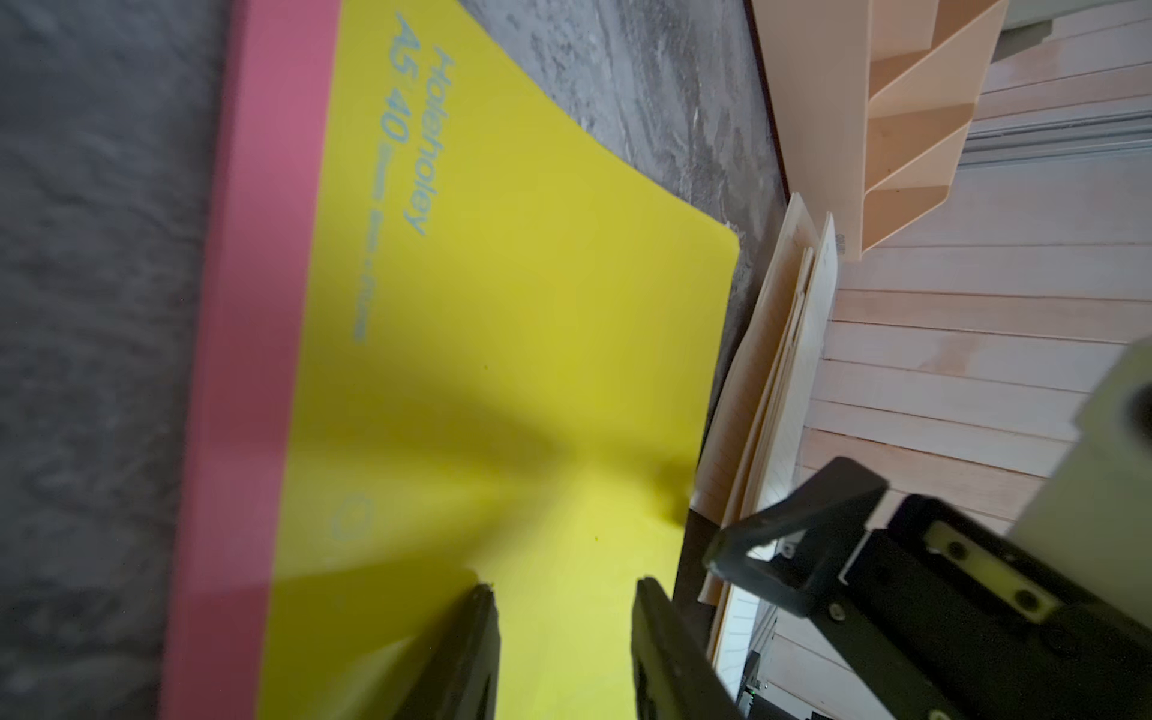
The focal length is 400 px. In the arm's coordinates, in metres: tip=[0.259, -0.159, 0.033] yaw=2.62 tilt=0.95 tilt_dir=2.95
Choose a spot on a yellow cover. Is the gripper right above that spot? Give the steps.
Yellow cover: at (518, 283)
Spot straight below the gripper: (514, 566)
Offset right in the image ≈ 0.004 m
Offset up in the image ≈ 0.068 m
Image right, in the arm's axes = (cos(yaw), sin(yaw)) = (cos(2.62), sin(2.62)) = (-0.867, 0.498)
Image up, in the arm's axes = (-sin(yaw), cos(yaw)) = (-0.498, -0.867)
Move = offset right × image right + offset up × image up = 0.004 × (-0.867, 0.498) + 0.068 × (-0.498, -0.867) = (-0.037, -0.057) m
New position = tip + move = (0.259, -0.159) + (-0.037, -0.057) = (0.222, -0.216) m
Length of the move = √((-0.037)² + (-0.057)²) = 0.068 m
Lined up (within 0.02 m)? 0.068 ≥ 0.02, so no
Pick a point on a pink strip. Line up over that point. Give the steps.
Pink strip: at (282, 46)
Spot straight below the gripper: (514, 566)
Offset right in the image ≈ -0.040 m
Offset up in the image ≈ 0.098 m
Image right, in the arm's axes = (cos(yaw), sin(yaw)) = (cos(2.62), sin(2.62)) = (-0.867, 0.498)
Image up, in the arm's axes = (-sin(yaw), cos(yaw)) = (-0.498, -0.867)
Move = offset right × image right + offset up × image up = -0.040 × (-0.867, 0.498) + 0.098 × (-0.498, -0.867) = (-0.014, -0.105) m
New position = tip + move = (0.259, -0.159) + (-0.014, -0.105) = (0.245, -0.264) m
Length of the move = √((-0.014)² + (-0.105)²) = 0.106 m
Already lined up (within 0.02 m)? 0.106 ≥ 0.02, so no
